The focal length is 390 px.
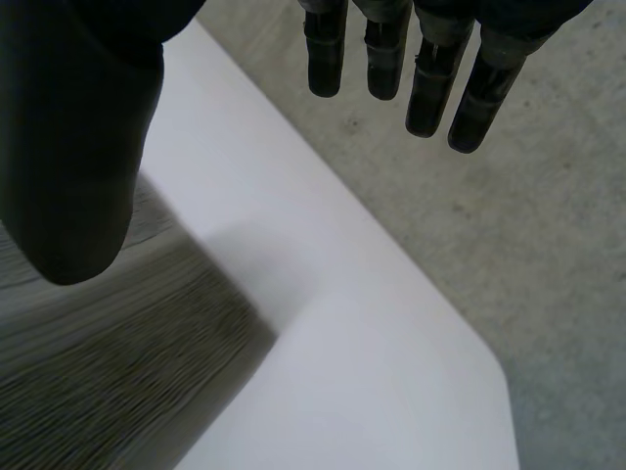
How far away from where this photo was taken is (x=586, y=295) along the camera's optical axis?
54.0 centimetres

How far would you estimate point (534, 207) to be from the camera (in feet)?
1.757

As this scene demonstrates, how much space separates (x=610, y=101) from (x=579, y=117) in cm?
3.5

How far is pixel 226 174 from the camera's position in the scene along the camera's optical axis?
15.17 inches

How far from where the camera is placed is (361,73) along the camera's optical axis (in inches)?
22.51

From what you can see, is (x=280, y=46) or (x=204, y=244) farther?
(x=280, y=46)

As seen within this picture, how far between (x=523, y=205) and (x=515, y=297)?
14.1cm

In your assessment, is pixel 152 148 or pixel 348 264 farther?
pixel 348 264

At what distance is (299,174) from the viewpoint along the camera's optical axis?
1.716 ft

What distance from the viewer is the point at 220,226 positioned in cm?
32.0

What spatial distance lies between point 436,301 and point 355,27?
0.422 m

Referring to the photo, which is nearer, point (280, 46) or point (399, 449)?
point (399, 449)

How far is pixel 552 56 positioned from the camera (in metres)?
0.482

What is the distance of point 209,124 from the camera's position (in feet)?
1.430

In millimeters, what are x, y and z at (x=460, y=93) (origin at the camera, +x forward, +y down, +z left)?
(531, -191, -209)

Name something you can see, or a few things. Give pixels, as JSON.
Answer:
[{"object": "towel", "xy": [109, 352]}]

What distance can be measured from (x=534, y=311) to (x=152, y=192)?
1.829 feet

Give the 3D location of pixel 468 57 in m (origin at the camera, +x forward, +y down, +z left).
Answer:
(0.514, -0.234, -0.213)
